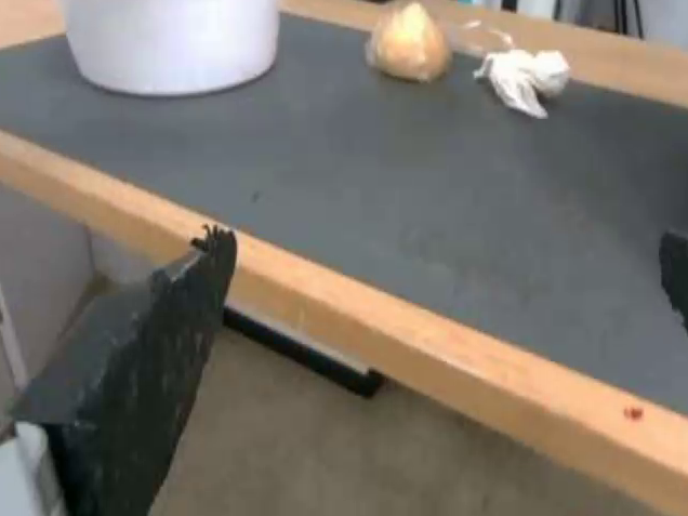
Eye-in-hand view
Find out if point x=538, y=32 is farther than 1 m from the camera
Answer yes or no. no
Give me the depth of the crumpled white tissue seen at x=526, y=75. 0.492 m
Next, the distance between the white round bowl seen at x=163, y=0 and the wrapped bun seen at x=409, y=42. 0.229 m
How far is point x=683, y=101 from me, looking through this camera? 0.529 m
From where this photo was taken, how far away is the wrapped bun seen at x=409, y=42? 0.531 m
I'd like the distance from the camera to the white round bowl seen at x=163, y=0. 0.450 m
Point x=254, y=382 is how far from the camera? 1.367 m
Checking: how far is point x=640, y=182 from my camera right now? 0.392 m
